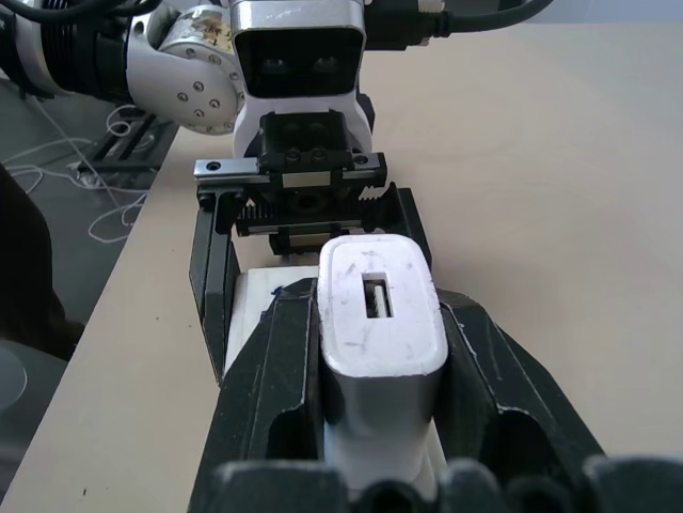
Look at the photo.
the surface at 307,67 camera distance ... 15 cm.
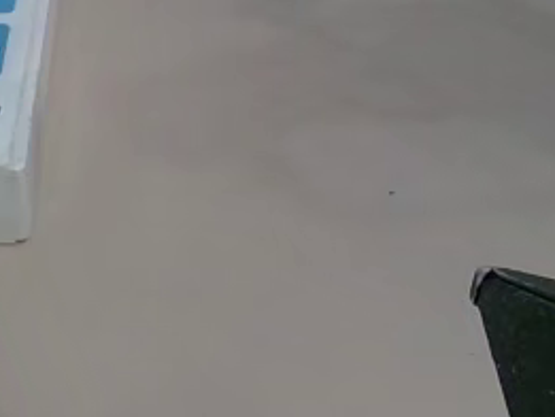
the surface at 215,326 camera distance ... 24 cm.
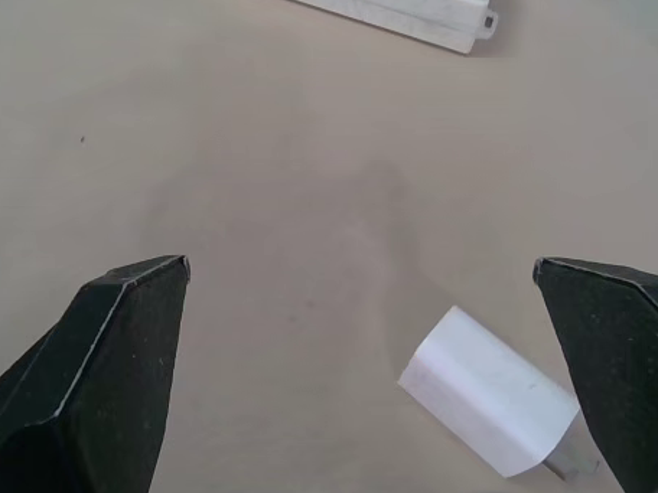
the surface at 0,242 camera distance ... 21 cm.
